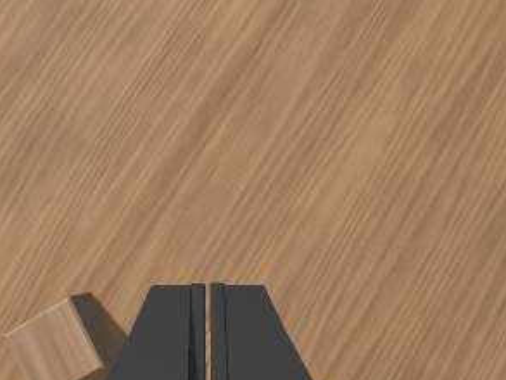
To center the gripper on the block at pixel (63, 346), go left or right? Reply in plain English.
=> Compared with the jaws, the block at pixel (63, 346) is off to the left.
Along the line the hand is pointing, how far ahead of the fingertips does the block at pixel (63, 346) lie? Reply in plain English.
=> Counting only the direction the gripper points, the block at pixel (63, 346) is ahead of the jaw tips by 2.5 in.
